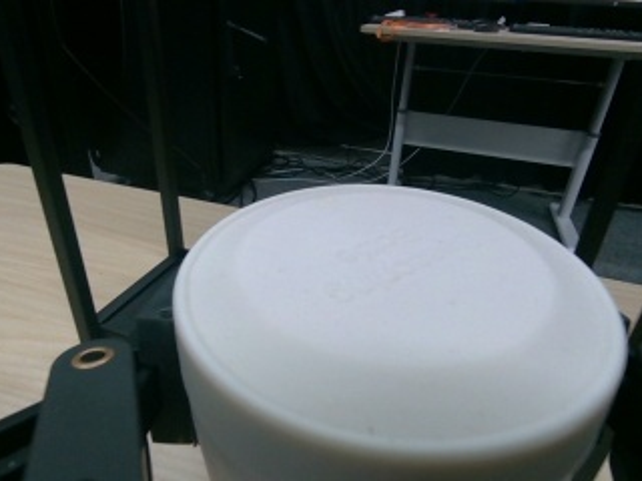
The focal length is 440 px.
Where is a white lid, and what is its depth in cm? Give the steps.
Position in the image: (398, 321)
Endpoints: (176, 306), (622, 333)
Span in the image = sqrt((622 - 176)**2 + (333 - 306)**2) = 447 px
Real span ~ 7.1 cm
Depth = focal length * real span / span in the image = 440 * 7.1 / 447 = 7.0 cm
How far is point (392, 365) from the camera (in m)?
0.061
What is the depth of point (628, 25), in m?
1.469
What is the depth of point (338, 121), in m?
2.264
